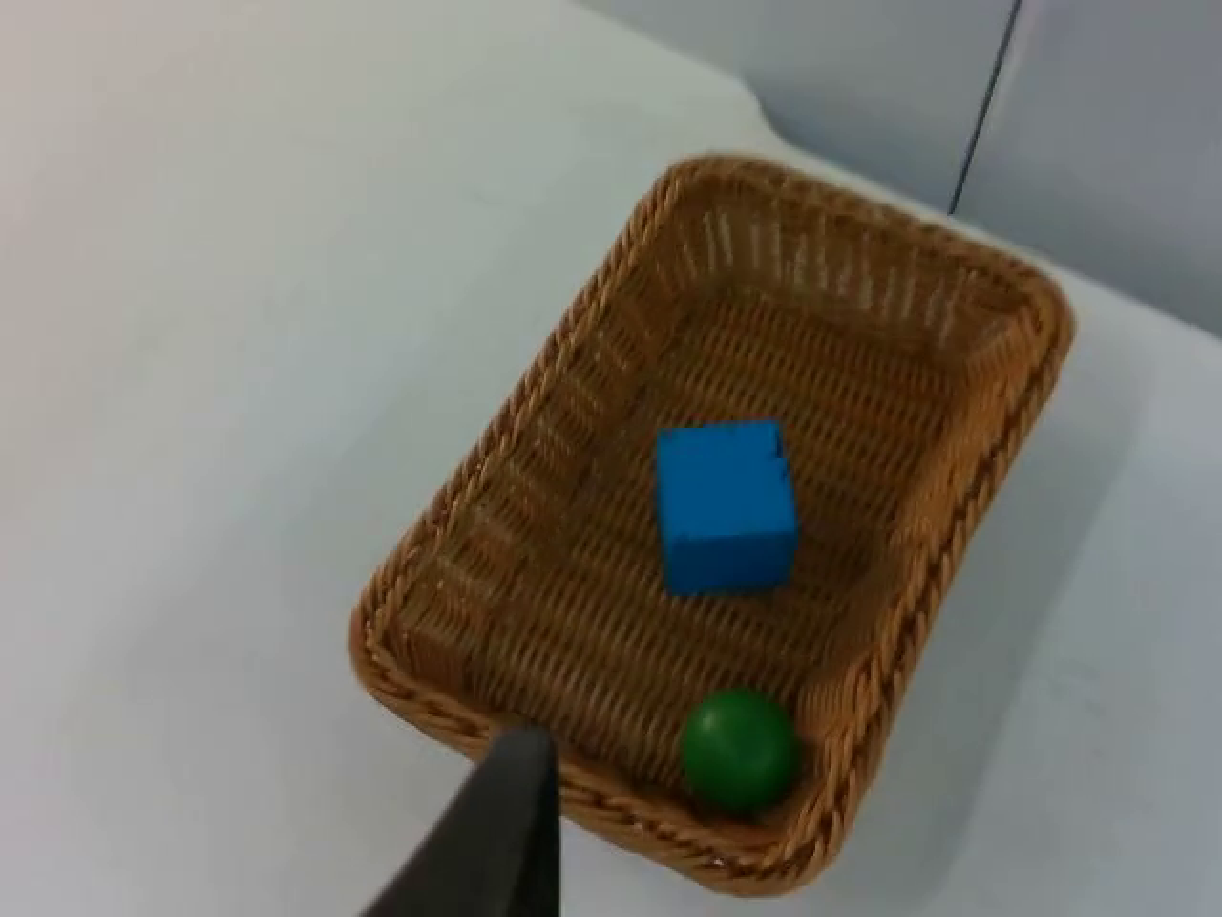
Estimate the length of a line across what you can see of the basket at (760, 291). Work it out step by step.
Actual size ~ 18.5 cm
Edges: (505, 406), (935, 607)
Size in pixels = sqrt((935 - 505)**2 + (607 - 406)**2) = 475 px
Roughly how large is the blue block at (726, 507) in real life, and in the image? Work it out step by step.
Actual size ~ 7.0 cm
Edges: (718, 424), (734, 591)
Size in pixels = sqrt((734 - 718)**2 + (591 - 424)**2) = 168 px
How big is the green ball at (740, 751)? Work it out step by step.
Actual size ~ 4.3 cm
Edges: (740, 690), (740, 812)
Size in pixels = 812 - 690 = 122 px
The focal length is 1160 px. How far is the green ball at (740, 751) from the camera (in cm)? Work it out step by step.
Distance from the camera = focal length * actual size / size in pixels = 1160 * 4.3 / 122 = 40.9 cm
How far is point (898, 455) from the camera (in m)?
0.516
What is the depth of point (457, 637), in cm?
46.8
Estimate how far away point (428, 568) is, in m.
0.446
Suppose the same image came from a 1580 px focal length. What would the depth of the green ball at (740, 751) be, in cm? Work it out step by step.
Distance from the camera = focal length * actual size / size in pixels = 1580 * 4.3 / 122 = 55.7 cm
